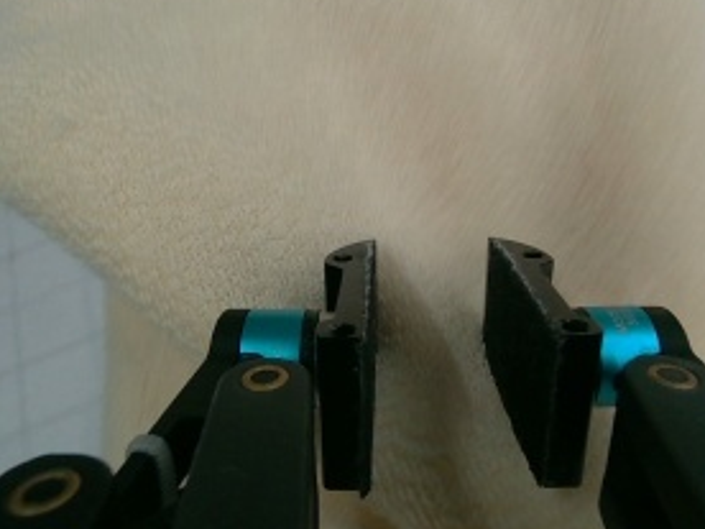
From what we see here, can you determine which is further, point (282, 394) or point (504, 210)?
point (504, 210)

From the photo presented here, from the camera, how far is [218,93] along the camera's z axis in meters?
0.17

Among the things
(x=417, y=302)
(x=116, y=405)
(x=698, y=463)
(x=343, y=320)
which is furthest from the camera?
(x=116, y=405)

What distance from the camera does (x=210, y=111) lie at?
16.4 centimetres

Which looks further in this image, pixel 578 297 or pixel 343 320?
pixel 578 297

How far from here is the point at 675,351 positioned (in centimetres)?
7.6

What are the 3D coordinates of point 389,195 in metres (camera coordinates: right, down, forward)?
(0.010, -0.018, 0.145)

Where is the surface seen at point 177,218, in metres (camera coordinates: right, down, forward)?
(-0.045, -0.012, 0.145)

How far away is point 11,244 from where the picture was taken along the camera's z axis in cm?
18.5

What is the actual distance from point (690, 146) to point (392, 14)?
0.317 feet

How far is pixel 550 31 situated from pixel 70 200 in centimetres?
14.5

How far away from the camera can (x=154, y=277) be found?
138 mm

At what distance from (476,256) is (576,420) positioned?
6.3 centimetres

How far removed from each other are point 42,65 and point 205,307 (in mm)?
97

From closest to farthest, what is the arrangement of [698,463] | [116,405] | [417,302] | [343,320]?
[698,463] → [343,320] → [417,302] → [116,405]

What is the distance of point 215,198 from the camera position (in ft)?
0.48

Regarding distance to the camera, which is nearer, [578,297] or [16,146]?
[578,297]

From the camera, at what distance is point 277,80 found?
0.17 m

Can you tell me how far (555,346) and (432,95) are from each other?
10.6 centimetres

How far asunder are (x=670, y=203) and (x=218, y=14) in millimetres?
147

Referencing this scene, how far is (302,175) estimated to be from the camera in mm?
151

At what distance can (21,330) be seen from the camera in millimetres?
171

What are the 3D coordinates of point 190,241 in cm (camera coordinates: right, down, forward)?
(-4.1, -0.6, 14.1)
